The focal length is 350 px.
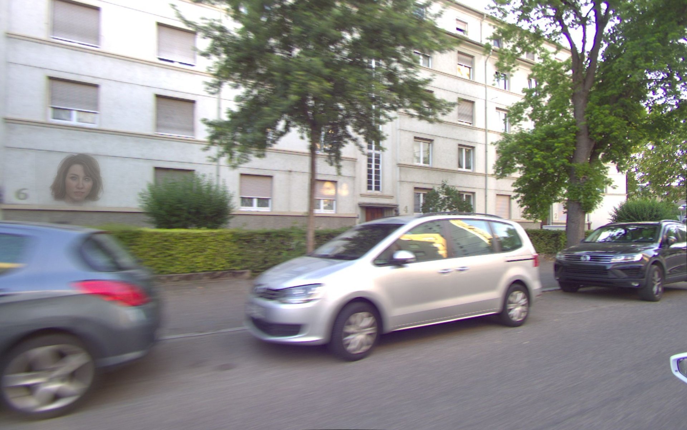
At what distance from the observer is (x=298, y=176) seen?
18.0 meters

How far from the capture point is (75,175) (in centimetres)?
1377

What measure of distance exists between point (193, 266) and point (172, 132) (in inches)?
348

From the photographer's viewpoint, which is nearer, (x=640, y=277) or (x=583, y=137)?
(x=640, y=277)

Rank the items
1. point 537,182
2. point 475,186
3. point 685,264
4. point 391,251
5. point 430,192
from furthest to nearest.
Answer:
1. point 475,186
2. point 430,192
3. point 537,182
4. point 685,264
5. point 391,251

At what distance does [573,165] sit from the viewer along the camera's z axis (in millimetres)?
14831

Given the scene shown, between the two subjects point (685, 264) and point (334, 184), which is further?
point (334, 184)

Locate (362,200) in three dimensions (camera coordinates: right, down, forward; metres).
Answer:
(0.94, -0.95, 19.95)

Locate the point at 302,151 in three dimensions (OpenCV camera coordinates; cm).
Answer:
(-225, -324, 1803)

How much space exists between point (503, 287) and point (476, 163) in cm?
2047

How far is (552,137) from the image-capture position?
49.6 ft

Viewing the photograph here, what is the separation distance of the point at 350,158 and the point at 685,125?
13.8 meters

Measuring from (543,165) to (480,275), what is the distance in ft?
39.8

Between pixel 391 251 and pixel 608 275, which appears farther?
pixel 608 275

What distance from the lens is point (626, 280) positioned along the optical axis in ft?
24.3

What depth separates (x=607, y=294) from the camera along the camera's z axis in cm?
830

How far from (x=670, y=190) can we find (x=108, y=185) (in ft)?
208

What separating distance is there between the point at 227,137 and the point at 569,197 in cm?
1407

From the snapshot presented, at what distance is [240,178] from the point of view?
16.8 metres

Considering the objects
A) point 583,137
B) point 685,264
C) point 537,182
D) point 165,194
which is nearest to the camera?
point 685,264

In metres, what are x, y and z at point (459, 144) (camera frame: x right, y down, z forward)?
(7.67, -4.72, 23.72)

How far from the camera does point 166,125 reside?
50.3ft

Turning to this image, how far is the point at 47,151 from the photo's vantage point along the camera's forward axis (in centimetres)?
1323
